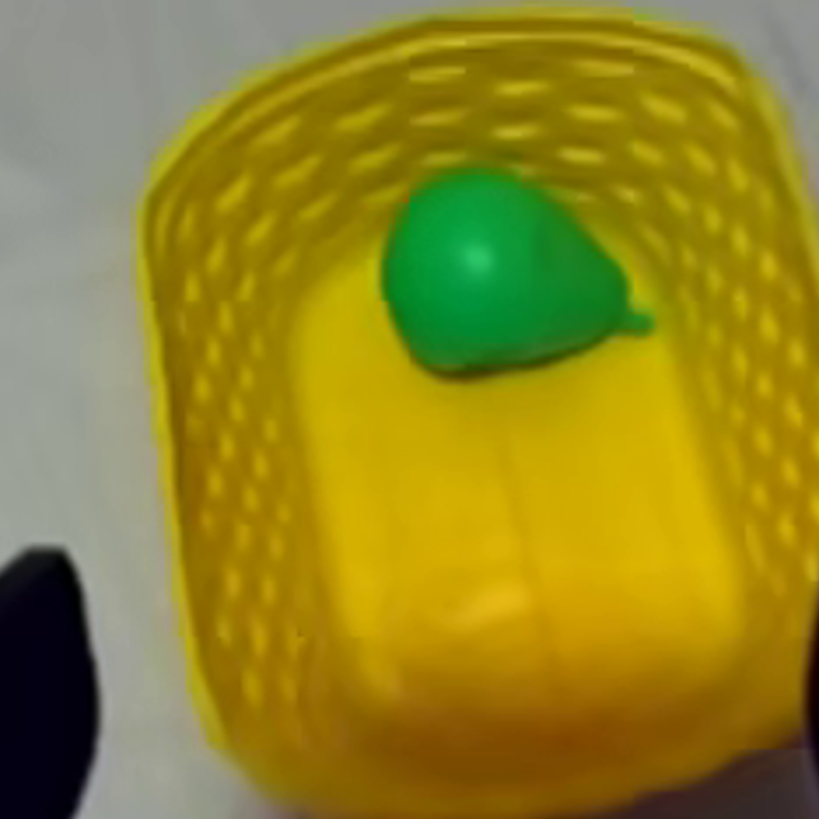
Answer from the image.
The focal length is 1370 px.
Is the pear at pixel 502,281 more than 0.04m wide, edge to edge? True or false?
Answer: true
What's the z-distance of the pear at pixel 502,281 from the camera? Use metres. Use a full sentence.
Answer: The pear at pixel 502,281 appears at a camera distance of 0.403m.
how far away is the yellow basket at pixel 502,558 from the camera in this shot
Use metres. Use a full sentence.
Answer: The image puts the yellow basket at pixel 502,558 at a depth of 0.416m.
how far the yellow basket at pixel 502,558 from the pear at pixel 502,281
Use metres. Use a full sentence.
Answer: From the yellow basket at pixel 502,558 to the pear at pixel 502,281 it is 0.086m.
